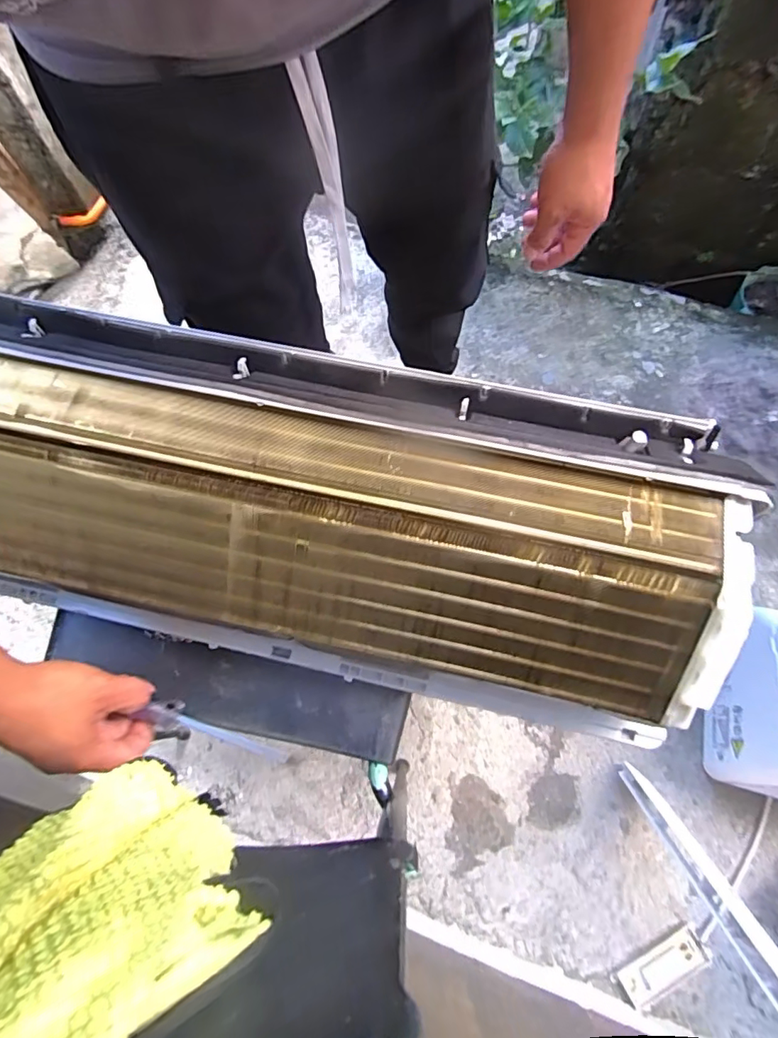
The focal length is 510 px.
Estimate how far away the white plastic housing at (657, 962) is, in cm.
80.9
